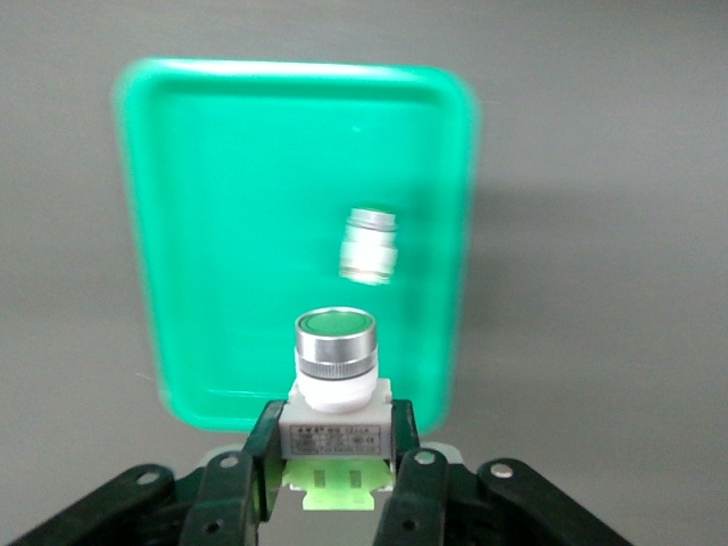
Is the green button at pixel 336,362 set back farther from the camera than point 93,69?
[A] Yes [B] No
B
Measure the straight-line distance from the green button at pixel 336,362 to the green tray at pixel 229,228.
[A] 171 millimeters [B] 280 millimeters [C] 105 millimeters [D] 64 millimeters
B
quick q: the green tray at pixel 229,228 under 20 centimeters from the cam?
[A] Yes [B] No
B
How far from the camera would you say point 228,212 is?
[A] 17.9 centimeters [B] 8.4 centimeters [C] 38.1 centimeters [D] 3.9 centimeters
C
